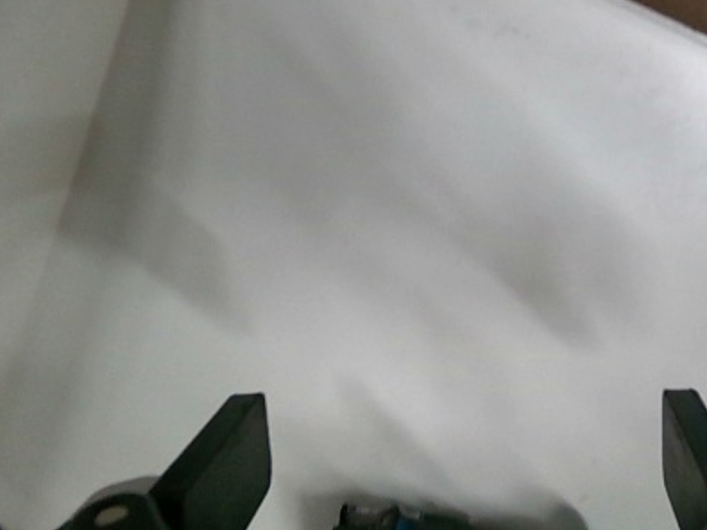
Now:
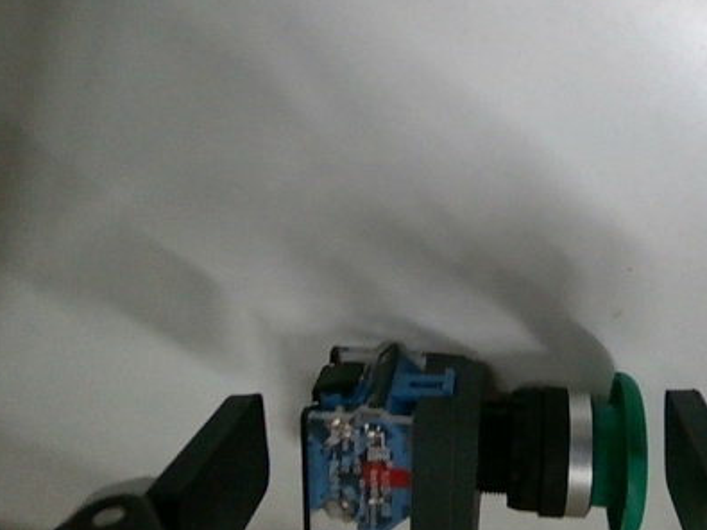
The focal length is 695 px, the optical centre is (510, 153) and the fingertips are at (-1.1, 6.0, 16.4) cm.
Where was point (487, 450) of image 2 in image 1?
out of view
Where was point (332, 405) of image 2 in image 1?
out of view
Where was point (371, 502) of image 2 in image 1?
out of view
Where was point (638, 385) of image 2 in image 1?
out of view
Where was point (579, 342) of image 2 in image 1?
[560, 514]
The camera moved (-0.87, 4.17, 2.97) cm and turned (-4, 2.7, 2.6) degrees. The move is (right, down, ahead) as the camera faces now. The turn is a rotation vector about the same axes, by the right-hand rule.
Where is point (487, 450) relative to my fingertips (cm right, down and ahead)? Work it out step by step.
Same point in image 1: out of view, so can't triangulate
Estimated depth ≈ 15.9 cm
Right of the camera = (x - centre x) · depth / focal length = (487 - 510) · 15.9 / 695 = -0.5 cm
Down from the camera = (y - centre y) · depth / focal length = (450 - 153) · 15.9 / 695 = 6.8 cm
Offset = (right, down, depth) - fingertips = (-0.5, 6.8, 15.9) - (-1.1, 6.0, 16.4) = (0.6, 0.8, -0.5) cm
Between the fingers? yes
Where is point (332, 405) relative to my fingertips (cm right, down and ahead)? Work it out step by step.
Same point in image 1: out of view, so can't triangulate
Estimated depth ≈ 15.6 cm
Right of the camera = (x - centre x) · depth / focal length = (332 - 510) · 15.6 / 695 = -4.0 cm
Down from the camera = (y - centre y) · depth / focal length = (405 - 153) · 15.6 / 695 = 5.7 cm
Offset = (right, down, depth) - fingertips = (-4.0, 5.7, 15.6) - (-1.1, 6.0, 16.4) = (-2.9, -0.3, -0.8) cm
Between the fingers? maybe
